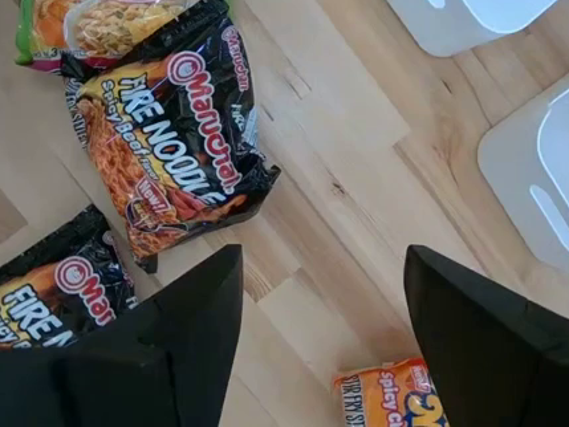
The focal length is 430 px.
Input: Sweeping your gaze down the frame from its upper edge, which would you notice first, the crinkly black Maruchan fire-noodle packet at (165, 114) or the red-orange packet at (389, 394)?
Output: the crinkly black Maruchan fire-noodle packet
Input: Treating the picture as a map oriented with south at the top, which is further south: the red-orange packet at (389, 394) or the crinkly black Maruchan fire-noodle packet at (165, 114)?
Output: the crinkly black Maruchan fire-noodle packet
